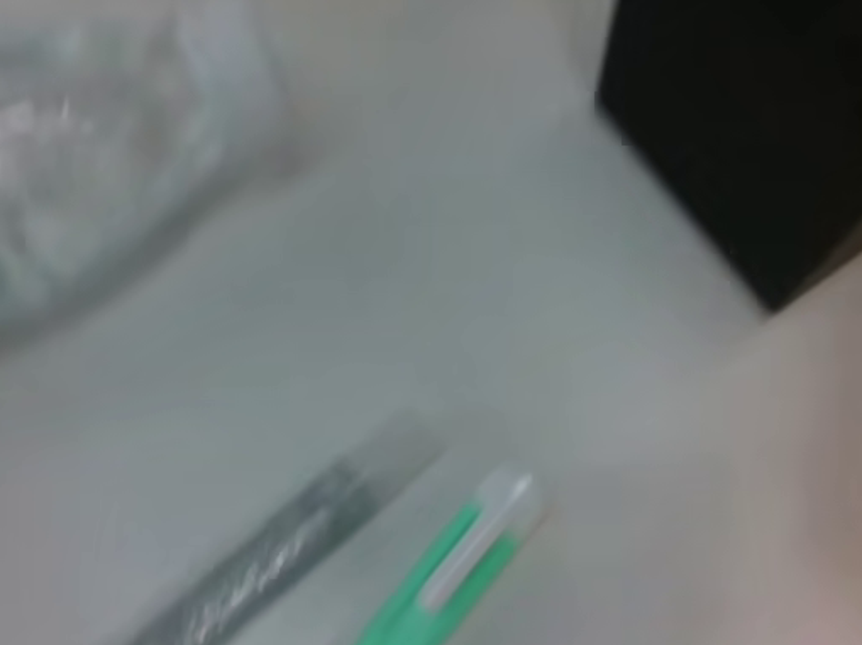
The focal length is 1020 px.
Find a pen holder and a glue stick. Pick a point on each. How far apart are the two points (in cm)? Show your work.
Pen holder: at (778, 82), depth: about 18.9 cm
Glue stick: at (227, 598), depth: about 23.6 cm
Offset in the image plane: about 15.2 cm
Depth offset = 23.6 - 18.9 = 4.7 cm
Distance = sqrt(offset in the image plane^2 + depth offset^2) = sqrt(15.2^2 + 4.7^2) = 15.9 cm
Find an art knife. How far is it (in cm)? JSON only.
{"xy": [422, 623], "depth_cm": 23.2}
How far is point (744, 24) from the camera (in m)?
0.187
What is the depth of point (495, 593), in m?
0.234
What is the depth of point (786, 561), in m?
0.231
